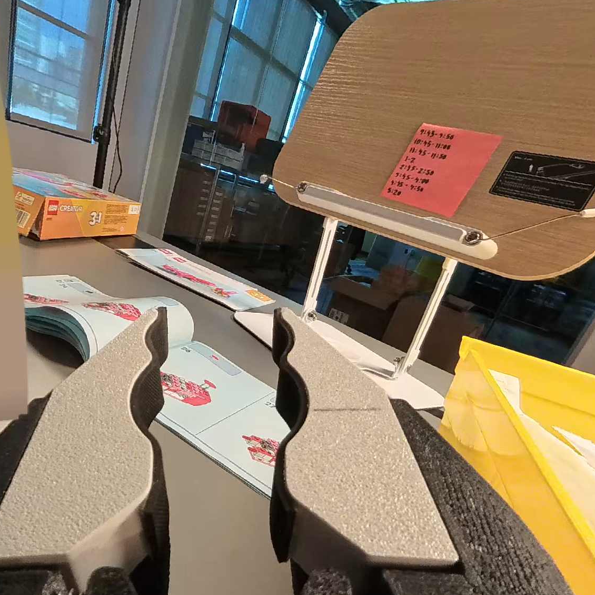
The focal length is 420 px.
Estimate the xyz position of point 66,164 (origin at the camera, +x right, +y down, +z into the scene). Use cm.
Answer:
(-189.8, -107.4, 330.8)

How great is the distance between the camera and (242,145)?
14.199 ft

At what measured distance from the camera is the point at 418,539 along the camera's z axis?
6.6 centimetres

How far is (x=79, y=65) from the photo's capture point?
3.261 metres

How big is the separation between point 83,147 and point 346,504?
3993mm

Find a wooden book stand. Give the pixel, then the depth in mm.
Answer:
(509,90), 441 mm

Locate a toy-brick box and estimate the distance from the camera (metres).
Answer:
(77, 216), 0.610 metres

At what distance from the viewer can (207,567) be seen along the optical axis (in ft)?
0.569

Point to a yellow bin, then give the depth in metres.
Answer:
(591, 418), 0.316 metres

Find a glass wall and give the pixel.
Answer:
[264, 207]

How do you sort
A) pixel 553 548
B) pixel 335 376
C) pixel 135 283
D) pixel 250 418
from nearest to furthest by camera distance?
1. pixel 335 376
2. pixel 553 548
3. pixel 250 418
4. pixel 135 283

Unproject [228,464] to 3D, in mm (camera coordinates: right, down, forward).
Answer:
(-44, 103, 247)

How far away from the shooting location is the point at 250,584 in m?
0.175

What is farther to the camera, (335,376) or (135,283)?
(135,283)

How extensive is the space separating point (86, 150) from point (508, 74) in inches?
146.57

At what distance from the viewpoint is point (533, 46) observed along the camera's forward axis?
0.444 meters

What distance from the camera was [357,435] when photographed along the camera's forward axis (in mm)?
85

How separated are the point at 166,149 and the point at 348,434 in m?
4.039

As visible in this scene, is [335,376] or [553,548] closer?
[335,376]

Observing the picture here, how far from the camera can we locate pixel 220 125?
4.178m

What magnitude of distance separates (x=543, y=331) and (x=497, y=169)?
394.3 cm
